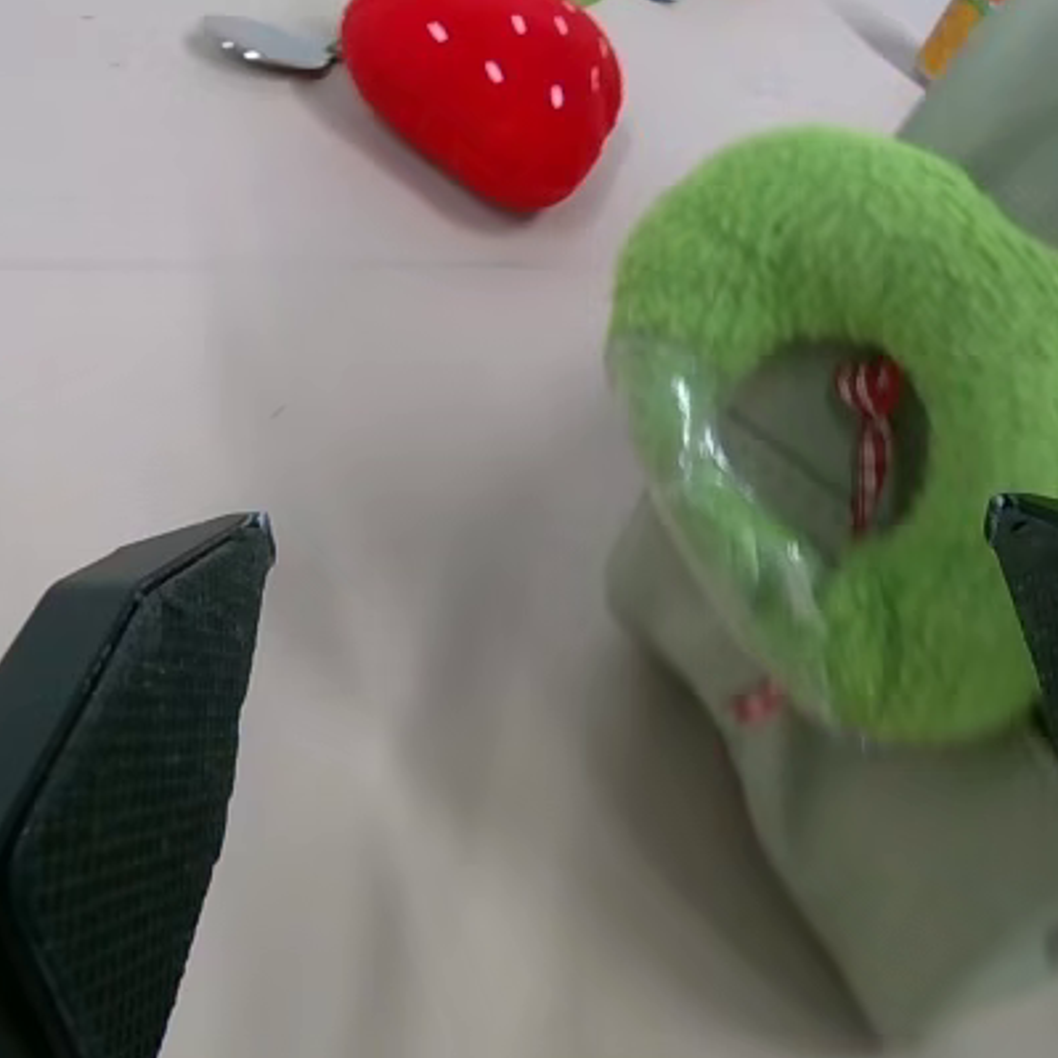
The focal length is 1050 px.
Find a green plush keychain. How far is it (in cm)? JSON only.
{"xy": [812, 232], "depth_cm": 13.5}
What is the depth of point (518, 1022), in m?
0.15
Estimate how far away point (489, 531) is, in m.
0.22
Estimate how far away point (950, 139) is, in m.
0.15
